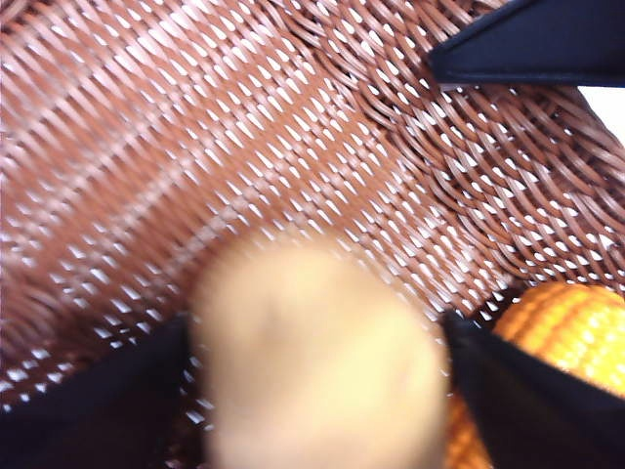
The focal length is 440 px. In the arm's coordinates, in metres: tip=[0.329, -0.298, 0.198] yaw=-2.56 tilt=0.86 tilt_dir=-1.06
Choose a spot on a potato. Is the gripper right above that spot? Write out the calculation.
Potato: pixel (317, 362)
Where the gripper would land: (319, 324)
Error right in the image ≈ -0.002 m
Error up in the image ≈ -0.016 m
Image right, in the arm's axes = (cos(yaw), sin(yaw)) = (cos(-2.56), sin(-2.56)) = (-0.836, -0.549)
Image up, in the arm's axes = (-sin(yaw), cos(yaw)) = (0.549, -0.836)
Move = error right × image right + error up × image up = -0.002 × (-0.836, -0.549) + (-0.016) × (0.549, -0.836) = (-0.007, 0.014) m
Target = tip + move = (0.329, -0.298) + (-0.007, 0.014) = (0.322, -0.284) m
Distance to move = √((-0.007)² + 0.014²) = 0.016 m
Lined up (within 0.02 m)? 0.016 < 0.02, so yes
